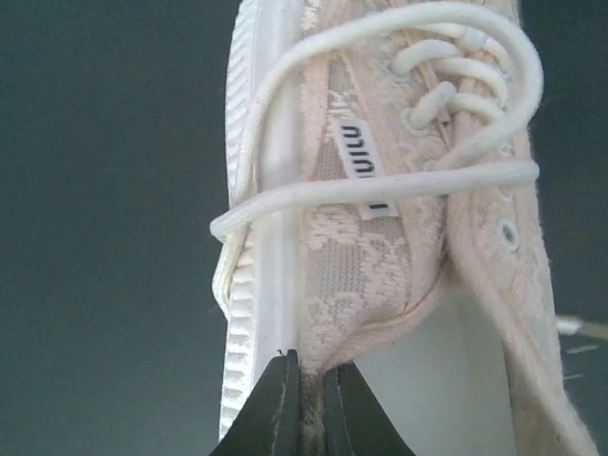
Question: What is the depth value of the point at (x=12, y=33) in cm?
Answer: Looks like 23.2 cm.

Question: What is the depth value of the point at (x=95, y=133) in cm?
Answer: Looks like 22.5 cm.

Question: What is the depth value of the point at (x=181, y=82) in cm?
Answer: Looks like 21.8 cm.

